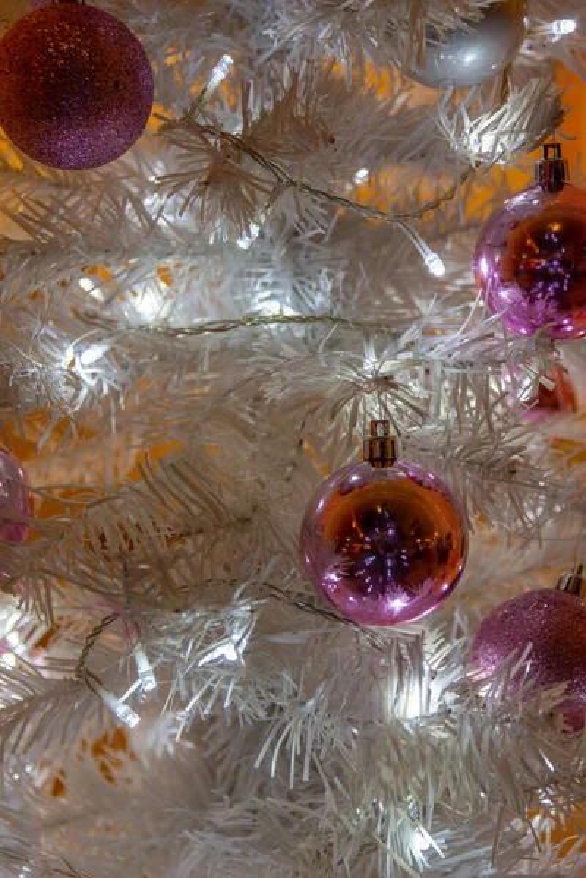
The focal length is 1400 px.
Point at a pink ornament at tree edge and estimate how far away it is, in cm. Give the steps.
Position in the image: (384, 542)
Opposite edges: (305, 514), (462, 571)
Apparent size = √((462 - 305)² + (571 - 514)²) = 167 px
Actual size ≈ 6.0 cm
Distance from the camera = focal length × actual size / apparent size = 1400 × 6.0 / 167 = 50.3 cm
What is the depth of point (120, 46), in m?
0.51
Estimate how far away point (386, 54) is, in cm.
56.7
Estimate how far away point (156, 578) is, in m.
0.51
